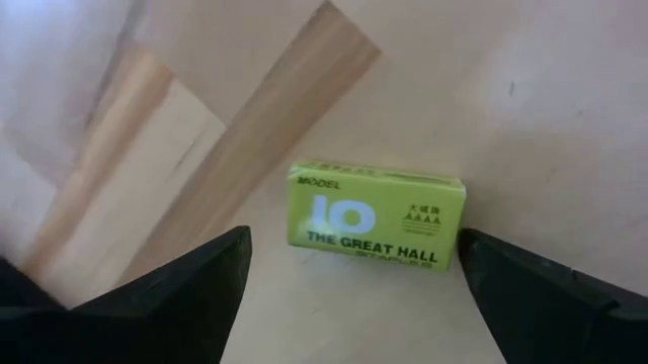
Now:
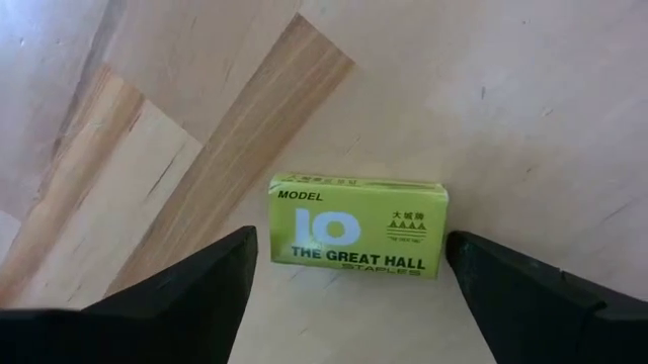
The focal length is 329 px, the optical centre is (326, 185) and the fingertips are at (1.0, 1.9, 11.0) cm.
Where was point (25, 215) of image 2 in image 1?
[61, 184]
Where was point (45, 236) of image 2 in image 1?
[77, 205]
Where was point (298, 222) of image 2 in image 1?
[315, 208]
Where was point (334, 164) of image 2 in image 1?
[355, 151]
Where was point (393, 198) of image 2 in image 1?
[410, 191]
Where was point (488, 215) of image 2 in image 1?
[507, 212]
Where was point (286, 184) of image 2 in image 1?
[305, 170]
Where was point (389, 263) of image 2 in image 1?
[401, 254]
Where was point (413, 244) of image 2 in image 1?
[427, 237]
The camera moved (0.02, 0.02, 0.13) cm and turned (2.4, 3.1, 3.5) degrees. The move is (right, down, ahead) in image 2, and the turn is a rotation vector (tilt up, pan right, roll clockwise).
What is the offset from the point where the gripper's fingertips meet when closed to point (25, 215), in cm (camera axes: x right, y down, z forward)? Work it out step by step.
In image 1: (61, 184)
Lens distortion: small
With the camera's turn undone = (61, 184) rotated by (-2.4, -3.1, -3.5) degrees = (31, 216)
Parallax in x = 31 - 25 = 6 px, too small to triangulate
Estimated depth ≈ 13.3 cm
Right of the camera ≈ -12.4 cm
Down from the camera ≈ 1.3 cm
Offset = (right, down, depth) - fingertips = (-12.4, 1.3, 13.3) - (1.0, 1.9, 11.0) = (-13.4, -0.6, 2.3) cm
Between the fingers? no
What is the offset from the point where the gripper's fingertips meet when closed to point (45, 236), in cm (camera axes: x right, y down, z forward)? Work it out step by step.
In image 1: (77, 205)
Lens distortion: small
With the camera's turn undone = (77, 205) rotated by (-2.4, -3.1, -3.5) degrees = (49, 237)
Parallax in x = 49 - 45 = 4 px, too small to triangulate
Estimated depth ≈ 13.4 cm
Right of the camera ≈ -11.7 cm
Down from the camera ≈ 2.1 cm
Offset = (right, down, depth) - fingertips = (-11.7, 2.1, 13.4) - (1.0, 1.9, 11.0) = (-12.7, 0.2, 2.4) cm
Between the fingers? no
